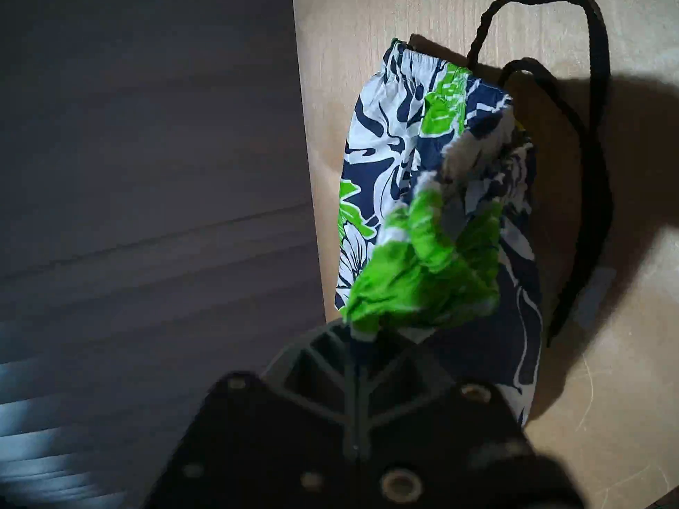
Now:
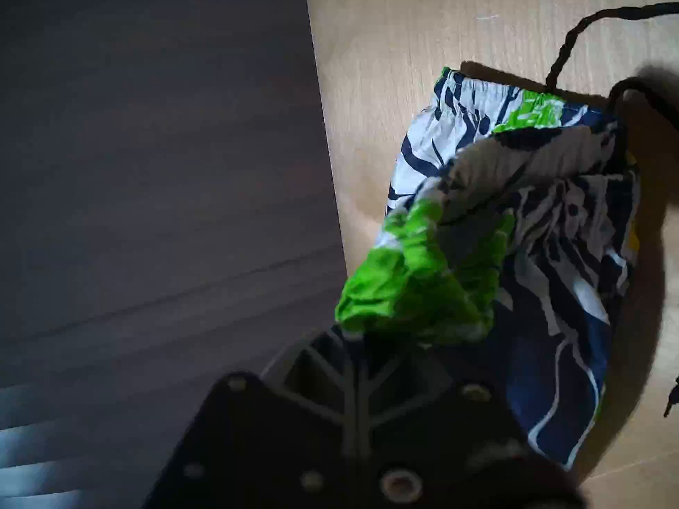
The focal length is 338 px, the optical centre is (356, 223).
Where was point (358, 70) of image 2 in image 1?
[330, 31]
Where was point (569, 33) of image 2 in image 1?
[484, 14]
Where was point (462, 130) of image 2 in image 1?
[403, 95]
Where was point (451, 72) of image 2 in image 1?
[397, 42]
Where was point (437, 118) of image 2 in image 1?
[384, 82]
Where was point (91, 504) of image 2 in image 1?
[67, 443]
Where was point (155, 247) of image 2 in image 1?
[137, 192]
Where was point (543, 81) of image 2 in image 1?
[465, 55]
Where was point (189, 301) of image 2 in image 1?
[169, 246]
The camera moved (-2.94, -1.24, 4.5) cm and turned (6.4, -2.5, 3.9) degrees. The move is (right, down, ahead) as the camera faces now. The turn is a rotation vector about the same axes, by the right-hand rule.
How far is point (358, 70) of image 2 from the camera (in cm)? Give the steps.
In image 1: (330, 31)
Lens distortion: too large to triangulate
Estimated depth ≈ 36.3 cm
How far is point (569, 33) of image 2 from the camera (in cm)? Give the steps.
In image 1: (484, 14)
Lens distortion: too large to triangulate
Estimated depth ≈ 15.1 cm
